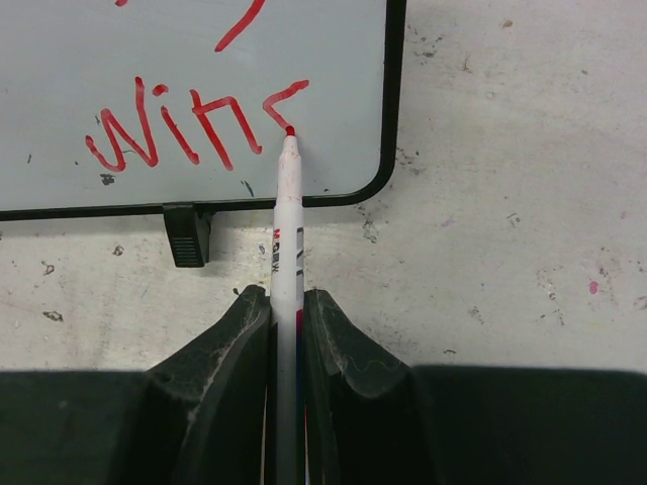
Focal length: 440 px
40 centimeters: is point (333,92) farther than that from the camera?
Nope.
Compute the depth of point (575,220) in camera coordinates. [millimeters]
205 millimeters.
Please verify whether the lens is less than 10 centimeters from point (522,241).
Nope.
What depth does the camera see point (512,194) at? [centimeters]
20.8 centimeters.
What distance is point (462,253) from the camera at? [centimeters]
20.4 centimeters.
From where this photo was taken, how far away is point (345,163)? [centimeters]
17.0 centimeters.
